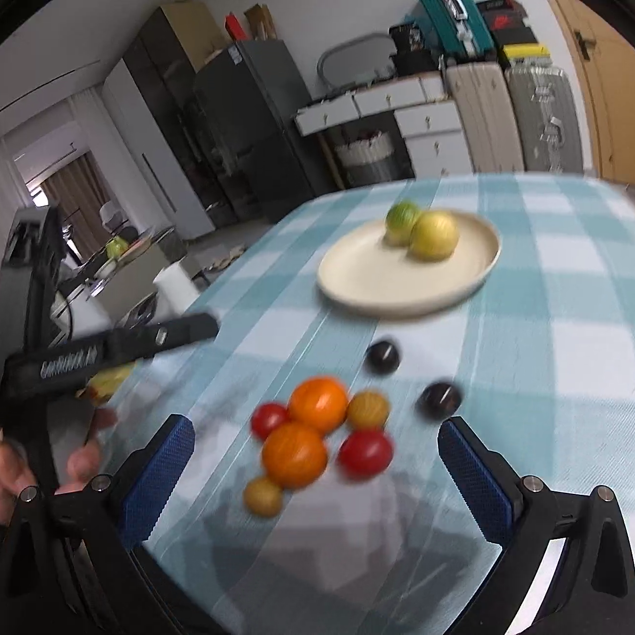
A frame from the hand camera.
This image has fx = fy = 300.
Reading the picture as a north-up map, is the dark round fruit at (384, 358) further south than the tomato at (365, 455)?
no
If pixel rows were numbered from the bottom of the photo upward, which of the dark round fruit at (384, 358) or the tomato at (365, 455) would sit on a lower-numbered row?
the tomato
